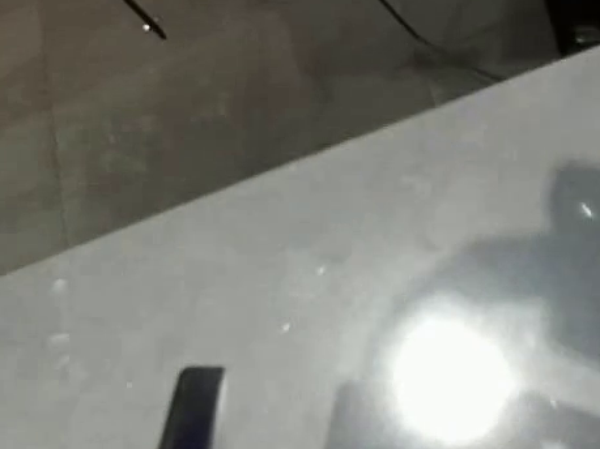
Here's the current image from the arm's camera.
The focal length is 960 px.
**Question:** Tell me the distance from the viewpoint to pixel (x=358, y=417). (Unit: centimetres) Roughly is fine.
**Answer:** About 24 centimeters.

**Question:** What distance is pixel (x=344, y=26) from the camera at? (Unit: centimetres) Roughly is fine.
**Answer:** I'd say 123 centimeters.

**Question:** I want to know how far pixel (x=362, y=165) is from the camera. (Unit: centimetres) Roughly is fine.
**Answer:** I'd say 27 centimeters.

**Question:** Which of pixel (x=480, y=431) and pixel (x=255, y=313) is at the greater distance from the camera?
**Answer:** Pixel (x=255, y=313), I'd say.

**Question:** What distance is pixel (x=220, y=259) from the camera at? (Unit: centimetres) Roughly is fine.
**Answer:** Maybe 28 centimeters.

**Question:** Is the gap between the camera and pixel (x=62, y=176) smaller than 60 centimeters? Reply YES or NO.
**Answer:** NO

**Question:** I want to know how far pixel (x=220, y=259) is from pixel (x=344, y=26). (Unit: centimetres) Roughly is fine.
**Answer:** Approximately 99 centimeters.

